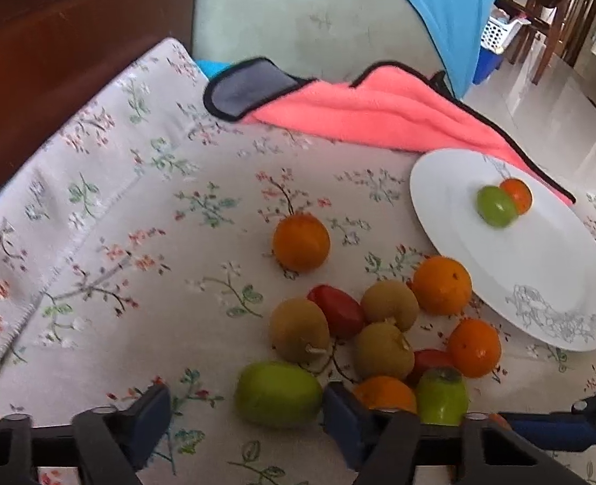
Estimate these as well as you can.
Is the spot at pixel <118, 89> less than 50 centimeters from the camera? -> Yes
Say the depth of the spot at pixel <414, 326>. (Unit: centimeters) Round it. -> 21 centimeters
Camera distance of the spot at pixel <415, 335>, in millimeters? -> 205 millimeters
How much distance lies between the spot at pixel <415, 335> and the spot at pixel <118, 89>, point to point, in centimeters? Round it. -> 26 centimeters
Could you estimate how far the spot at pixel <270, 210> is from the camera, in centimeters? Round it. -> 25 centimeters
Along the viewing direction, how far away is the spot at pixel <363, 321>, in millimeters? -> 190 millimeters
